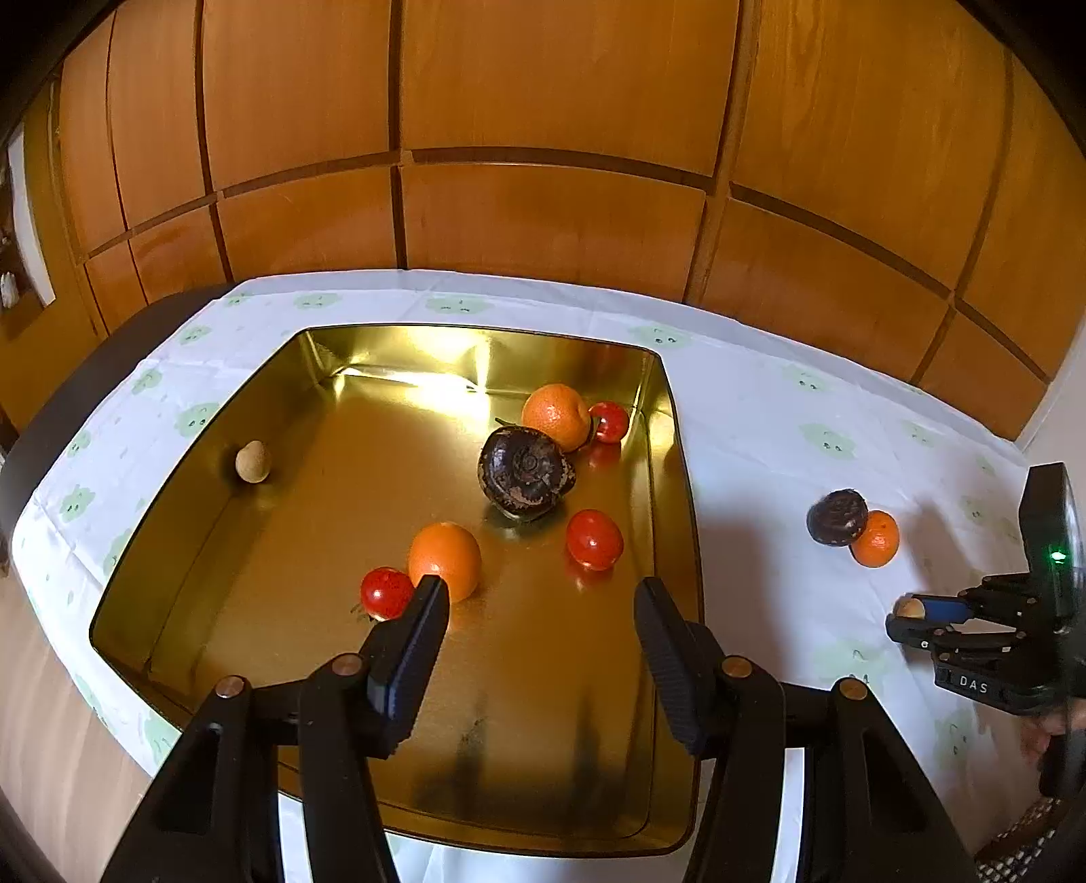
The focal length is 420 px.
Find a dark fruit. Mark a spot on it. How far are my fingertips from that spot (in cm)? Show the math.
Where the fingertips would meet: at (539, 582), depth ≈ 13.1 cm
Dark fruit: at (526, 471), depth ≈ 21.5 cm
Ahead = object depth − fingertip depth = 21.5 − 13.1 = 8.4 cm
Right of the fingertips ≈ -0.7 cm
Down from the fingertips ≈ -3.6 cm
Straight-line distance = √(ahead² + right² + down²) = √(8.4² + (-0.7)² + (-3.6)²) = 9.2 cm
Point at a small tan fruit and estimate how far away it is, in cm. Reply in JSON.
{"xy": [252, 462], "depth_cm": 22.2}
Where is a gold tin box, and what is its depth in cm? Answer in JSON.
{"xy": [208, 439], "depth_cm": 20.0}
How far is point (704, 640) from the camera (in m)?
0.09
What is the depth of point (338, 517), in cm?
22.4
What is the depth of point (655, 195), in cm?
37.9
